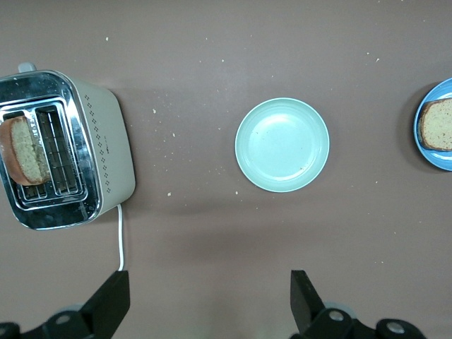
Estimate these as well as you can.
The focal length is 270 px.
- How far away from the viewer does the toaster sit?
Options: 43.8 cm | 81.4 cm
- 43.8 cm
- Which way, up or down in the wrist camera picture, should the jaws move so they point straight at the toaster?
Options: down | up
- up
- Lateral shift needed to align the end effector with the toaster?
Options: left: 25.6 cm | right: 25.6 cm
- left: 25.6 cm
